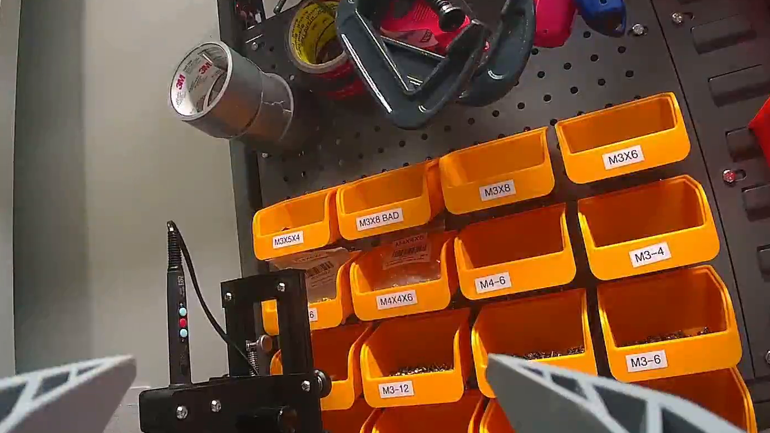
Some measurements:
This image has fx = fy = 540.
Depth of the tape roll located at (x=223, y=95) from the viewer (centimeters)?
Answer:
51.4
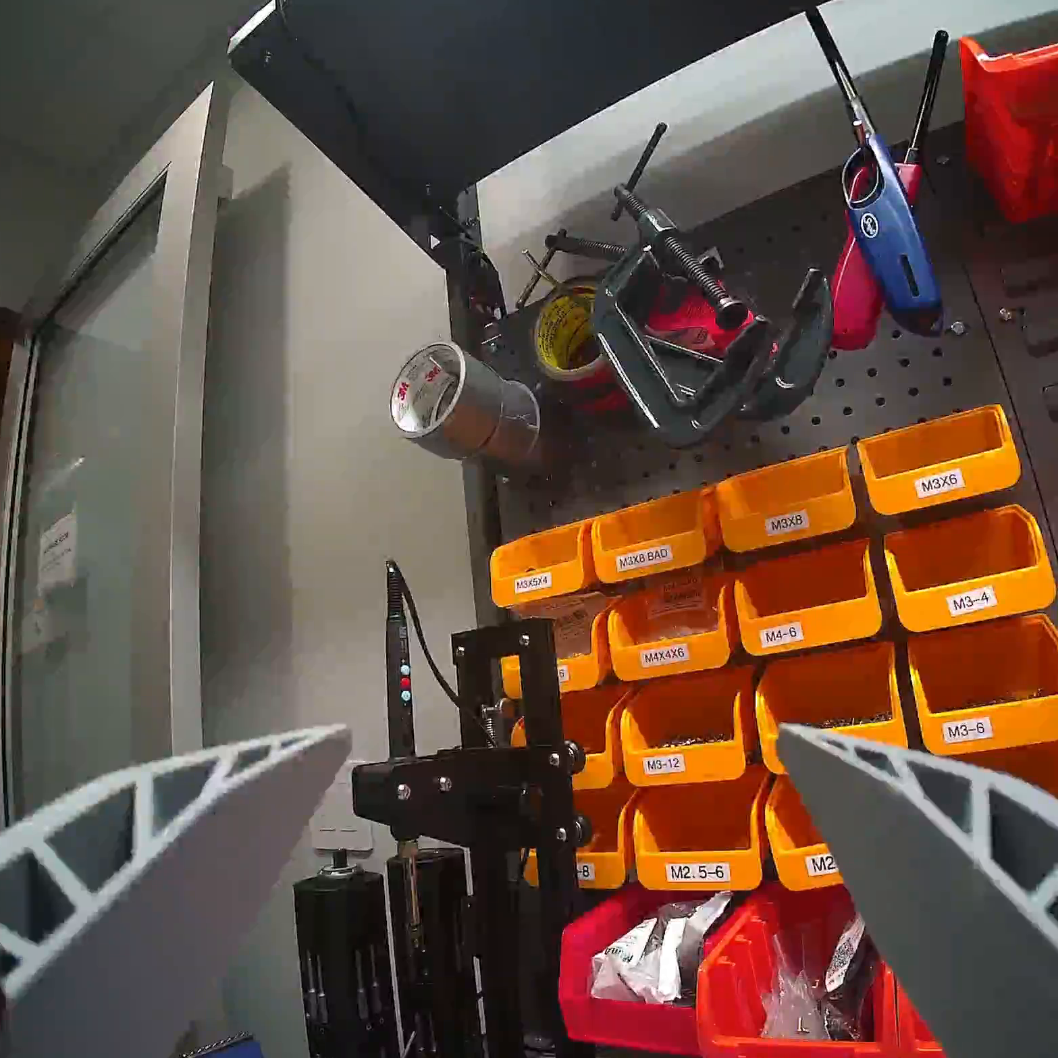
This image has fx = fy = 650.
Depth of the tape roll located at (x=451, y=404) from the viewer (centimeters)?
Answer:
51.3
